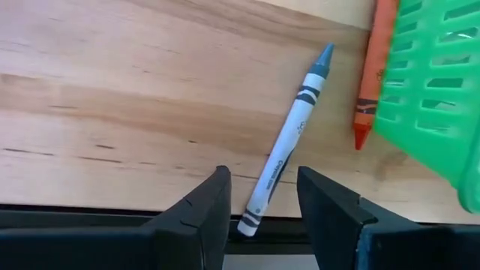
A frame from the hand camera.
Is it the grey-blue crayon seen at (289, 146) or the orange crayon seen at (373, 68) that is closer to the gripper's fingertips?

The grey-blue crayon

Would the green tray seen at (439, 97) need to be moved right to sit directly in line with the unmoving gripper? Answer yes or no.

No

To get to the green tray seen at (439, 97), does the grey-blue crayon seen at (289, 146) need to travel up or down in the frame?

Up

